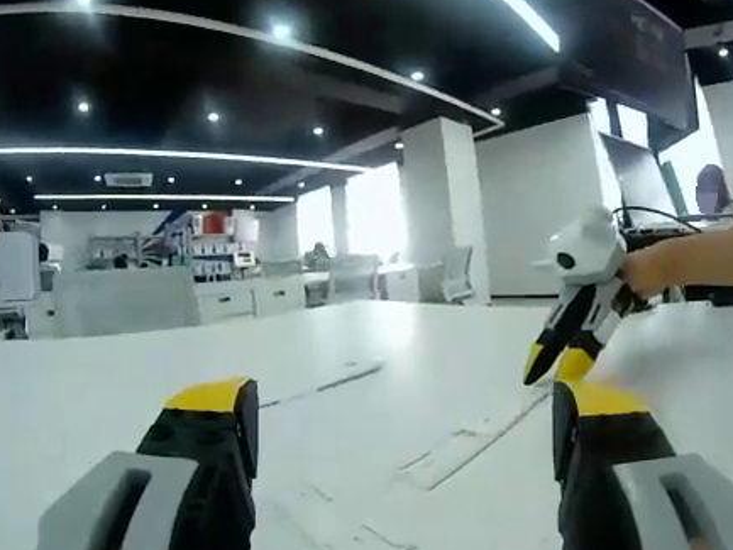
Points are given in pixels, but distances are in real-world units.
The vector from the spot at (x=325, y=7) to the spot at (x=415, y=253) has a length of 339cm.
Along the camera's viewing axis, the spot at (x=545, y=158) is 442cm out.
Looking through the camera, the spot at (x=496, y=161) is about 503cm away.
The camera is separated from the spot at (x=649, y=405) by 23cm.
